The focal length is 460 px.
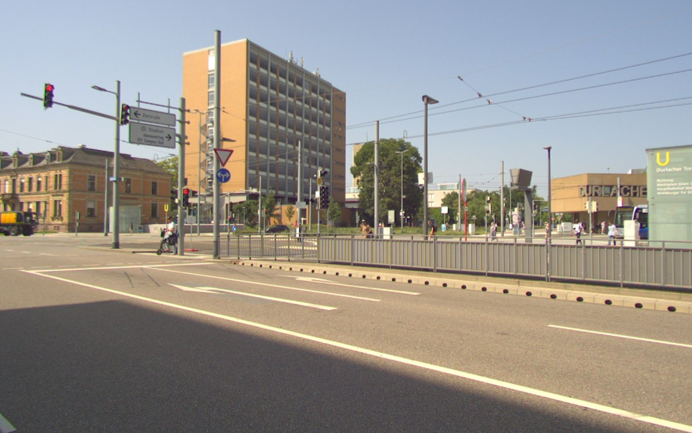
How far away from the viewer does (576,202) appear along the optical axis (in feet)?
194

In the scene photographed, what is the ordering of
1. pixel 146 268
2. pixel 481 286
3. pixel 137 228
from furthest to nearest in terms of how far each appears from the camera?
pixel 137 228 → pixel 146 268 → pixel 481 286

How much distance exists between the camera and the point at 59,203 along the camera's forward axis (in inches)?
2946

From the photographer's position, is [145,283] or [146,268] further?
[146,268]

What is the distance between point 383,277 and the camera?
12.2 metres

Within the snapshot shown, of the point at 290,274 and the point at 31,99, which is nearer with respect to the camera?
the point at 290,274

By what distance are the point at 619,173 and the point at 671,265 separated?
5689cm

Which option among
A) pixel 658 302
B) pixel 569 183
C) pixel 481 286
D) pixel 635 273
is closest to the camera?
pixel 658 302

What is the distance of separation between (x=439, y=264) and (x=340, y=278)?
8.92 ft

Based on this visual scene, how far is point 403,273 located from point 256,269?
5.20 metres

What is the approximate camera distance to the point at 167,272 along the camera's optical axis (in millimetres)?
13457

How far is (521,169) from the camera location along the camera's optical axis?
19454 mm

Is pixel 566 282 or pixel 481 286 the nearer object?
pixel 566 282

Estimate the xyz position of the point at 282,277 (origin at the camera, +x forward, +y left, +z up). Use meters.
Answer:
(12.49, 1.72, -1.61)

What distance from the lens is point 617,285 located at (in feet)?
30.3

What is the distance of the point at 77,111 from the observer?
1764 cm

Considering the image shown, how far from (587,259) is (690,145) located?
11.6m

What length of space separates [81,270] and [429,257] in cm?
1009

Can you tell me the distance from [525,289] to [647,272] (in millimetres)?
2264

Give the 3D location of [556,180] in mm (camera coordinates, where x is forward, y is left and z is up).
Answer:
(63986, -29820, 4906)

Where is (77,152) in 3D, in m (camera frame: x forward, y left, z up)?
(77.42, 45.25, 10.56)

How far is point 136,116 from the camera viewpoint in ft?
62.7

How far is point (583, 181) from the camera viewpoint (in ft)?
190
